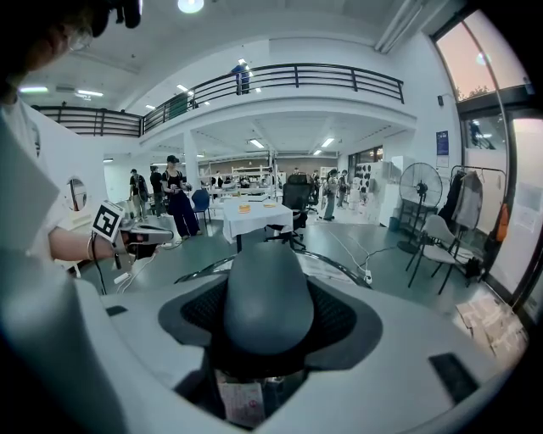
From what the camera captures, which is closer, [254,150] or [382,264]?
[382,264]

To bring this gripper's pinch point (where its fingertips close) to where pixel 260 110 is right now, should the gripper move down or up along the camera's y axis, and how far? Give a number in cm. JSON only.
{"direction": "up", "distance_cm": 215.0}

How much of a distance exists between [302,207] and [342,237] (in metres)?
1.041

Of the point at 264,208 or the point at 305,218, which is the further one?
the point at 305,218

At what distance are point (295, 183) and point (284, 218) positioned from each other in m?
1.030

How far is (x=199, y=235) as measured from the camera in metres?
2.513

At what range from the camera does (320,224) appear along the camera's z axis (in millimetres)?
2907

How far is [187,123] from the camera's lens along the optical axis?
247.1cm

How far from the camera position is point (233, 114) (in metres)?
2.264

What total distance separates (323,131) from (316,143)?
0.994m

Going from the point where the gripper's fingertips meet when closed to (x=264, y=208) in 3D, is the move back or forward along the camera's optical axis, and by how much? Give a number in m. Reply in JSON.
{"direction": "forward", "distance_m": 1.257}

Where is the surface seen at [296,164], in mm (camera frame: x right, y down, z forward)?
(1179, -2197, 5351)

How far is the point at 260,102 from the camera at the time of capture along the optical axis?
2092 mm

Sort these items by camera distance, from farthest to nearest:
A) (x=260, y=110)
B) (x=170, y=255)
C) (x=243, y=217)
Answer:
1. (x=260, y=110)
2. (x=170, y=255)
3. (x=243, y=217)

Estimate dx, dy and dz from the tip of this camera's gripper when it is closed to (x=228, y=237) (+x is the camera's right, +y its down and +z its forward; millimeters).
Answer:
(-356, 150, 994)

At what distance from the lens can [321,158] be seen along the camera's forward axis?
5074 millimetres

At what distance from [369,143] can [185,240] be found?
6.175m

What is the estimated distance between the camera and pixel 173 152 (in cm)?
442.9

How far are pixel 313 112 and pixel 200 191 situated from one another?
2990 millimetres

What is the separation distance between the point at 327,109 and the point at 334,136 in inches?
92.37

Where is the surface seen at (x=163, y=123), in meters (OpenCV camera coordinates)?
(-3.217, -2.780, 2.709)

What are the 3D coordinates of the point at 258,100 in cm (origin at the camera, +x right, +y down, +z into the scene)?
(-22.3, -228.4, 205.1)

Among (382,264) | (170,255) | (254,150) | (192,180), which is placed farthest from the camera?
(254,150)

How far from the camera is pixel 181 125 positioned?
251.6cm

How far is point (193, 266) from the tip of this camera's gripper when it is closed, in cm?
190.8

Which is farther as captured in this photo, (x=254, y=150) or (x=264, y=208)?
(x=254, y=150)

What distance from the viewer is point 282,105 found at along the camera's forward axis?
2.053m
